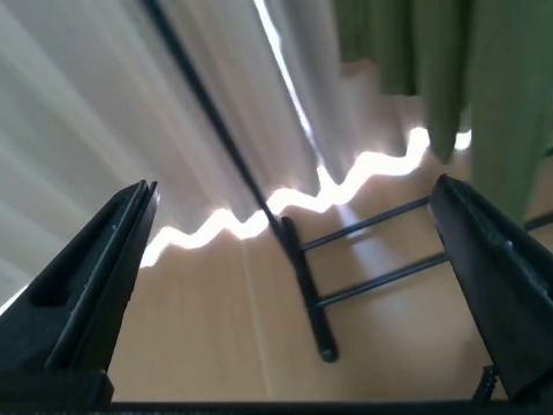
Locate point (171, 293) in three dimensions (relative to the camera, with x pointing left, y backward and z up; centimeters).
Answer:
(31.0, -108.8, -25.1)

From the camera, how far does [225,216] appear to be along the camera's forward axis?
1127 mm

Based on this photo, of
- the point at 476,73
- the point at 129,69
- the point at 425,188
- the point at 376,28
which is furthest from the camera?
the point at 425,188

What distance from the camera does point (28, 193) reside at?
0.91m

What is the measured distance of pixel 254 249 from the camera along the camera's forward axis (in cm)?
108.2

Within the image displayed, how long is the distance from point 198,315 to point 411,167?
2.360ft

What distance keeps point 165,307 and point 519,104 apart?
38.31 inches

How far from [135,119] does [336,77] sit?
46.2 centimetres

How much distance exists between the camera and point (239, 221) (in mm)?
1121

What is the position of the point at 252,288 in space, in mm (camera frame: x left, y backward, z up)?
(66, -1009, -218)

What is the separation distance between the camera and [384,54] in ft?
1.97

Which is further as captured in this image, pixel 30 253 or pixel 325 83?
pixel 30 253

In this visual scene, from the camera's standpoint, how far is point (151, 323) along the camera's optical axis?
105.1cm

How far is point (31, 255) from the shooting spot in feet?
3.54

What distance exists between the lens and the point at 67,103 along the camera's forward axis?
0.76 meters

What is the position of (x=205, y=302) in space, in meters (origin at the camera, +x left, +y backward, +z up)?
(0.198, -1.032, -0.263)

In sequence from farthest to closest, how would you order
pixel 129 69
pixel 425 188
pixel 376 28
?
pixel 425 188 → pixel 129 69 → pixel 376 28

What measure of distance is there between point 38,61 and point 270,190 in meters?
0.63

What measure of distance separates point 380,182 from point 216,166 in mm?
467

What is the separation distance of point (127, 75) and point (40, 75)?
0.16 meters

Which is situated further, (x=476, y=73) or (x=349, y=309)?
(x=349, y=309)

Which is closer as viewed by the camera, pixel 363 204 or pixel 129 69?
pixel 129 69

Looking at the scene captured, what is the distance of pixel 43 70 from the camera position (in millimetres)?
703
